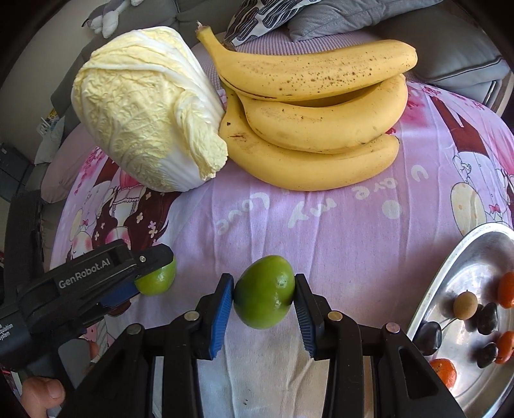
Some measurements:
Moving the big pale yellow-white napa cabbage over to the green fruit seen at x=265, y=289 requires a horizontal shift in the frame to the right.
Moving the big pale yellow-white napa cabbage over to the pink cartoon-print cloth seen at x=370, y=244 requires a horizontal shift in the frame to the right.
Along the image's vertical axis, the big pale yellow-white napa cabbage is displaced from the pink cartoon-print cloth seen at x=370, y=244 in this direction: up.
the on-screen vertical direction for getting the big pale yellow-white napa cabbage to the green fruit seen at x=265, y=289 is down
